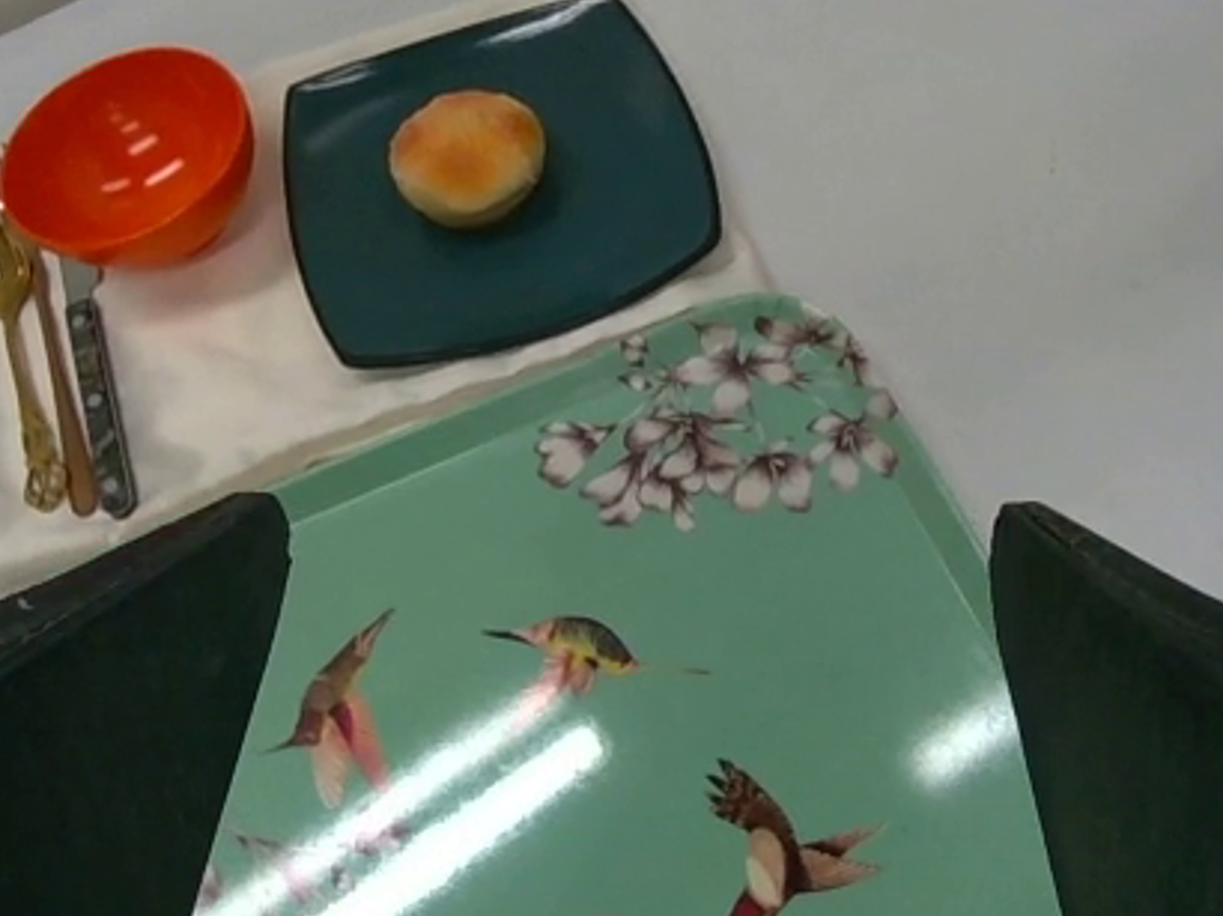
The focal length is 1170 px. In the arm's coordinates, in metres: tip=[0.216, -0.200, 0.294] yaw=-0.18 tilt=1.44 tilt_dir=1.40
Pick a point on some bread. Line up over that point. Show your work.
Bread: pixel (469, 153)
Where the gripper would land: (730, 884)
Gap right in the picture ≈ -0.101 m
Gap up in the picture ≈ 0.281 m
Picture right, in the arm's axes = (cos(yaw), sin(yaw)) = (cos(-0.18), sin(-0.18)) = (0.984, -0.179)
Picture up, in the arm's axes = (-sin(yaw), cos(yaw)) = (0.179, 0.984)
Move = gap right · picture right + gap up · picture up = -0.101 · (0.984, -0.179) + 0.281 · (0.179, 0.984) = (-0.049, 0.295) m
New position = tip + move = (0.216, -0.200) + (-0.049, 0.295) = (0.167, 0.095) m
Length of the move = √((-0.049)² + 0.295²) = 0.299 m
Lined up before the move (within 0.02 m)? 0.299 ≥ 0.02, so no
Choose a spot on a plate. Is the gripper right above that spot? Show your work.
Plate: pixel (621, 207)
Where the gripper would land: (730, 884)
Gap right in the picture ≈ -0.039 m
Gap up in the picture ≈ 0.271 m
Picture right, in the arm's axes = (cos(yaw), sin(yaw)) = (cos(-0.18), sin(-0.18)) = (0.984, -0.179)
Picture up, in the arm's axes = (-sin(yaw), cos(yaw)) = (0.179, 0.984)
Move = gap right · picture right + gap up · picture up = -0.039 · (0.984, -0.179) + 0.271 · (0.179, 0.984) = (0.010, 0.274) m
New position = tip + move = (0.216, -0.200) + (0.010, 0.274) = (0.226, 0.074) m
Length of the move = √(0.010² + 0.274²) = 0.274 m
Lined up (within 0.02 m)? 0.274 ≥ 0.02, so no
